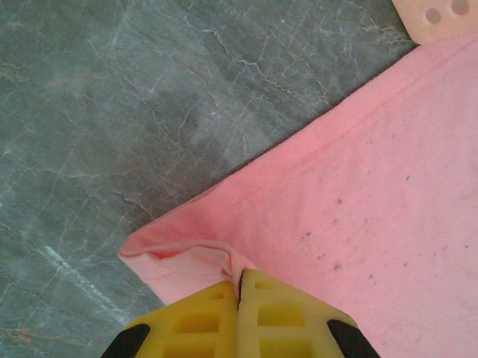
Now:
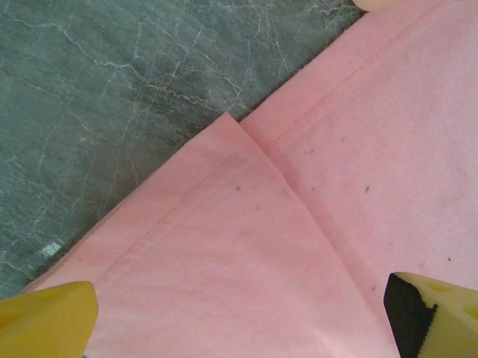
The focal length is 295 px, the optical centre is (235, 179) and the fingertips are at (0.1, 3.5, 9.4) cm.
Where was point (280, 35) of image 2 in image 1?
[358, 55]
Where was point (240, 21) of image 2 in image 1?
[332, 42]
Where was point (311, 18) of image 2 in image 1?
[380, 45]
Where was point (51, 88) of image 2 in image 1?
[200, 73]
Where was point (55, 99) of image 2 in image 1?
[201, 82]
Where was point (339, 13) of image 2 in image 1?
[399, 44]
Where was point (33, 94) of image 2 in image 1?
[188, 76]
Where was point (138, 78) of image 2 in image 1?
[259, 74]
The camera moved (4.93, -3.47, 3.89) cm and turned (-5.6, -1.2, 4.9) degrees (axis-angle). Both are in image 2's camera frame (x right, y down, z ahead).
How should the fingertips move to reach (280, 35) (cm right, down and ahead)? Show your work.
In image 1: (358, 55)
Lens distortion: small
With the camera's turn undone = (358, 55) rotated by (5.6, 1.2, -4.9) degrees = (359, 7)
Disparity in x = 359 - 280 = 79 px
Pixels from centre = 359 - 235 = 124 px
Depth = (focal length * move right - pixels from centre * move ahead) / disparity = (295 * 4.93 - 124 * 3.89) / 79 = (1454.35 - 482.36) / 79 = 971.99 / 79 = 12.3 cm
Right of the camera = (x - centre x) * depth / focal length = (280 - 235) * 12.3 / 295 = 1.9 cm
Down from the camera = (y - centre y) * depth / focal length = (35 - 179) * 12.3 / 295 = -6.0 cm
From the fingertips = (right, down, depth) - fingertips = (1.9, -6.0, 12.3) - (0.1, 3.5, 9.4) = (1.8, -9.5, 2.9) cm
Would closing now pinch that exact spot? no
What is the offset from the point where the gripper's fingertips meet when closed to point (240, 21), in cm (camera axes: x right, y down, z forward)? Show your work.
In image 1: (332, 42)
Lens distortion: small
With the camera's turn undone = (332, 42) rotated by (5.6, 1.2, -4.9) degrees = (330, -5)
Disparity in x = 330 - 240 = 90 px
Pixels from centre = 330 - 235 = 95 px
Depth = (focal length * move right - pixels from centre * move ahead) / disparity = (295 * 4.93 - 95 * 3.89) / 90 = (1454.35 - 369.55) / 90 = 1084.8 / 90 = 12.1 cm
Right of the camera = (x - centre x) * depth / focal length = (240 - 235) * 12.1 / 295 = 0.2 cm
Down from the camera = (y - centre y) * depth / focal length = (21 - 179) * 12.1 / 295 = -6.5 cm
From the fingertips = (right, down, depth) - fingertips = (0.2, -6.5, 12.1) - (0.1, 3.5, 9.4) = (0.1, -10.0, 2.7) cm
Would closing now pinch that exact spot? no
